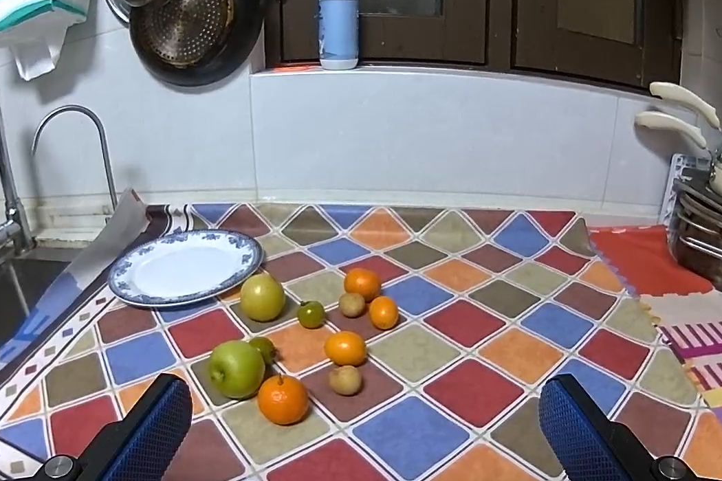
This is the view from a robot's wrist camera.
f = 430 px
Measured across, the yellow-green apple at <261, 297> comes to 0.052 meters.
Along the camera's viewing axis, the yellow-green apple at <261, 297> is 0.431 meters out.
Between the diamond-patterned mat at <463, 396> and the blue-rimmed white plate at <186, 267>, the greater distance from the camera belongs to the blue-rimmed white plate.
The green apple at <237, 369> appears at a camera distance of 0.325 meters.
